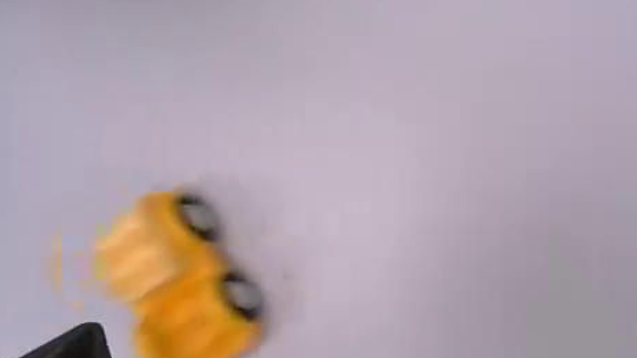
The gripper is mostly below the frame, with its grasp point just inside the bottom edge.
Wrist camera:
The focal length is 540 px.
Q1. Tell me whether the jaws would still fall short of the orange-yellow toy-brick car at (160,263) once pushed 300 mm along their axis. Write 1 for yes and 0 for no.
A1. 0

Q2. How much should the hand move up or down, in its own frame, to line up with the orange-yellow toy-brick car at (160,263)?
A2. Shift 91 mm down.

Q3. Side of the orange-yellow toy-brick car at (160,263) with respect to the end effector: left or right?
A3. I'd say left.

